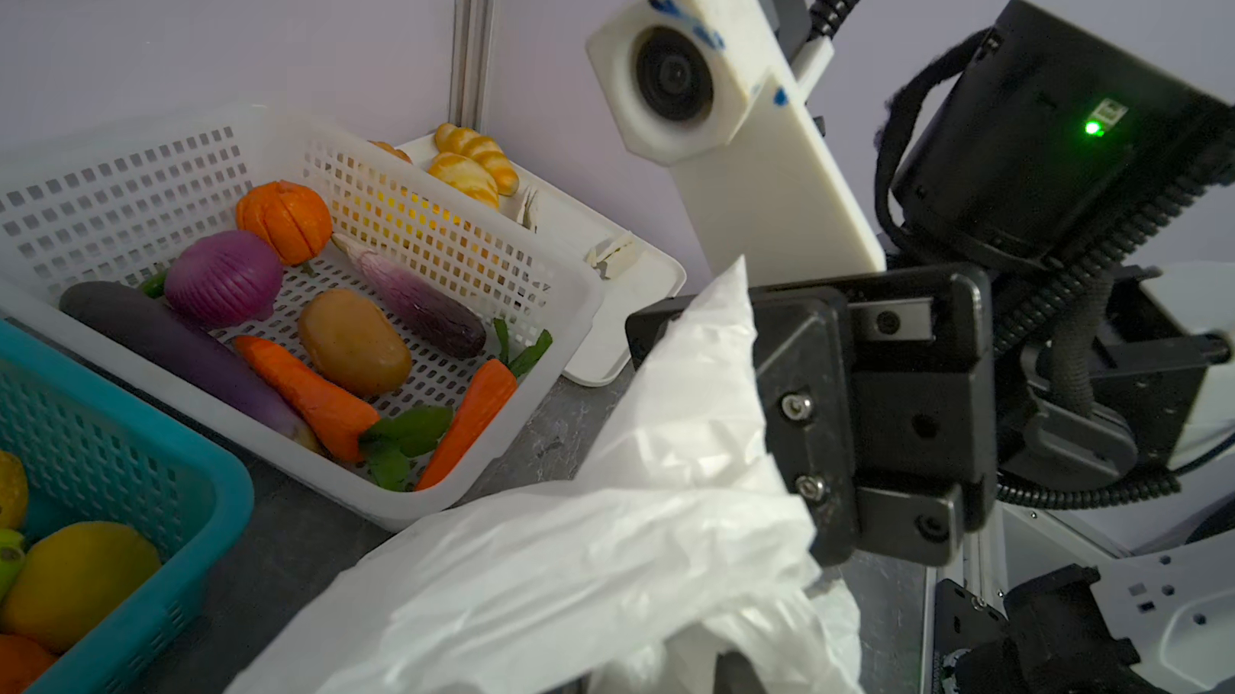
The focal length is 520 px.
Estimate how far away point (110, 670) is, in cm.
19.3
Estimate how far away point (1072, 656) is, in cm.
32.5
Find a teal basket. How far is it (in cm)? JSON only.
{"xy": [112, 461], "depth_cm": 26.1}
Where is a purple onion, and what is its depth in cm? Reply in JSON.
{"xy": [224, 279], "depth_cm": 36.5}
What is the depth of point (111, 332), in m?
0.329
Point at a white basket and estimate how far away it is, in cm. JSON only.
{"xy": [91, 206], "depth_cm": 35.4}
